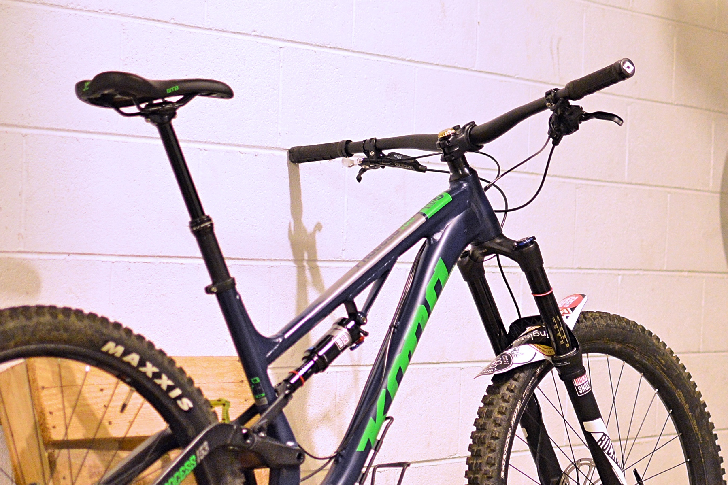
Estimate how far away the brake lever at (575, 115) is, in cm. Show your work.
Edge pixels: (548, 120), (623, 120)
Actual size ≈ 12.3 cm
Apparent size = 623 - 548 = 75 px
Focal length ≈ 1750 px
Depth = focal length · actual size / apparent size = 1750 · 12.3 / 75 = 287.0 cm
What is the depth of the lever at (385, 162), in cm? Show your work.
Edge pixels: (356, 178), (427, 168)
Actual size ≈ 13.3 cm
Apparent size = √((427 - 356)² + (178 - 168)²) = 72 px
Depth = focal length · actual size / apparent size = 1750 · 13.3 / 72 = 323.3 cm
